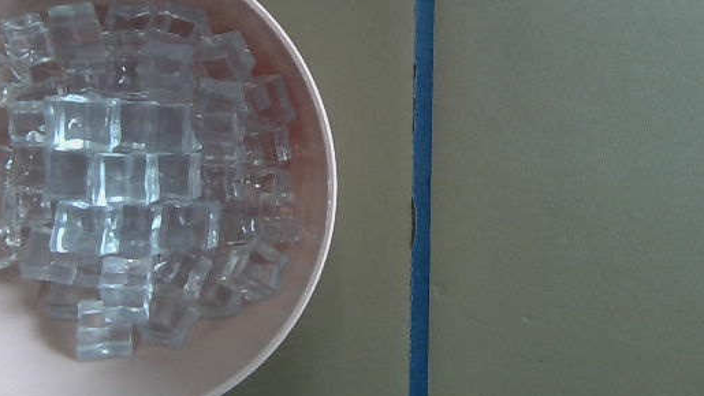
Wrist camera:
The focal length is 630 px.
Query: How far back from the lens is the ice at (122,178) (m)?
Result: That's 0.297 metres.
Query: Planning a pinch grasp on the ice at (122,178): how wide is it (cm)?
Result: Probably around 3.1 centimetres.
